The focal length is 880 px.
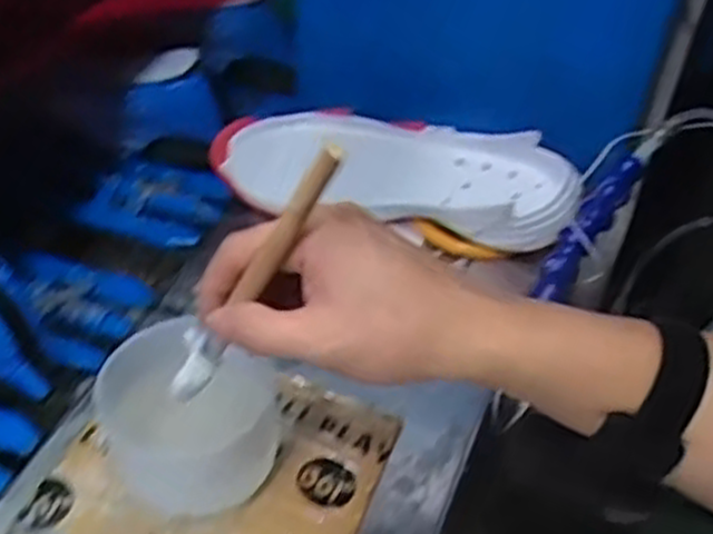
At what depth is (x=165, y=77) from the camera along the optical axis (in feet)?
2.466

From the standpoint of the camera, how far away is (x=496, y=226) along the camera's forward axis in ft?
2.081

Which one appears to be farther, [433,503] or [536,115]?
[536,115]

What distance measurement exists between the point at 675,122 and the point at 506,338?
1.029 feet

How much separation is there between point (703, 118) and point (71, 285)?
0.478 metres

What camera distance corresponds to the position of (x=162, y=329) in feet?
1.627

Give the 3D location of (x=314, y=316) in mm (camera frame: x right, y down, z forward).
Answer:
(-18, 21, 379)

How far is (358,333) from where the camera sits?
0.371 metres

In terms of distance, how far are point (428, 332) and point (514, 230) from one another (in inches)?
11.02

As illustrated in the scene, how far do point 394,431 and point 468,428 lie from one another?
46 mm

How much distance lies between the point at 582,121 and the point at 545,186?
0.160 m

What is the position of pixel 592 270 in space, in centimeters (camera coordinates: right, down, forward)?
(15.3, 0.3, 57.7)

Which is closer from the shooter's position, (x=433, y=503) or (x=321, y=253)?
(x=321, y=253)

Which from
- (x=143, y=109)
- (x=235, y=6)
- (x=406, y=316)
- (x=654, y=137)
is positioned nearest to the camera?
(x=406, y=316)

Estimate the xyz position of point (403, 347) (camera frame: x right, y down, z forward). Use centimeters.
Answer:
(2.0, 3.4, 37.2)

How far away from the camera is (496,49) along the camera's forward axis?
2.458 feet

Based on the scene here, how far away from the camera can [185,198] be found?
0.750 meters

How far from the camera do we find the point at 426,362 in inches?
14.73

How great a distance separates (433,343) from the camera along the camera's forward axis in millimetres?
370

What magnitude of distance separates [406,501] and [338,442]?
0.177 ft

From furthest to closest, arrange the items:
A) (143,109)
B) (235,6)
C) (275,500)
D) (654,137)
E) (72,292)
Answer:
(235,6), (143,109), (72,292), (654,137), (275,500)

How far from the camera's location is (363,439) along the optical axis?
0.525 m

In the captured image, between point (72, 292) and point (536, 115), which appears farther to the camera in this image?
point (536, 115)
